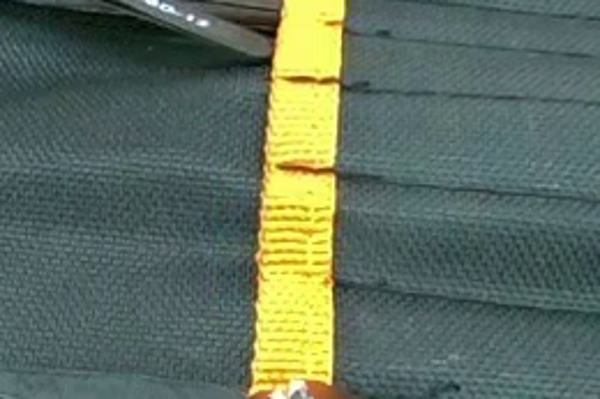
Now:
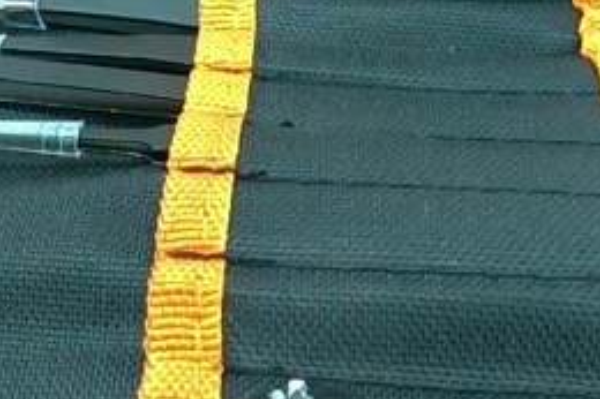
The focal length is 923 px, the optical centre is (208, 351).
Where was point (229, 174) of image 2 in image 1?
[334, 84]
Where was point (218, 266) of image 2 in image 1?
[328, 181]
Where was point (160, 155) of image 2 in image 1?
[261, 63]
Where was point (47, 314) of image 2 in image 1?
[160, 223]
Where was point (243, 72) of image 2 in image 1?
out of view
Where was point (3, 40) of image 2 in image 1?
out of view
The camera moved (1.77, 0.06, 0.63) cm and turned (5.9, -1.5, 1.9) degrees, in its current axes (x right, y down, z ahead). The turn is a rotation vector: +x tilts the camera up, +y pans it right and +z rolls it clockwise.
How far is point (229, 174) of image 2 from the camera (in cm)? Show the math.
In image 1: (334, 84)
Lens distortion: small
Without the rotation = (334, 84) rotated by (-5.9, 1.5, -1.9) degrees = (348, 179)
Parallax in x = 348 - 229 = 119 px
Pixels from centre = 348 - 208 = 140 px
Depth = (focal length × move right - pixels from centre × move ahead) / parallax = (923 × 1.77 - 140 × 0.63) / 119 = (1633.71 - 88.2) / 119 = 1545.51 / 119 = 13.0 cm
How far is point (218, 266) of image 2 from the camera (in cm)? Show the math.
In image 1: (328, 181)
Lens distortion: small
Without the rotation = (328, 181) rotated by (-5.9, 1.5, -1.9) degrees = (347, 273)
Parallax in x = 347 - 218 = 129 px
Pixels from centre = 347 - 208 = 139 px
Depth = (focal length × move right - pixels from centre × move ahead) / parallax = (923 × 1.77 - 139 × 0.63) / 129 = (1633.71 - 87.57) / 129 = 1546.14 / 129 = 12.0 cm
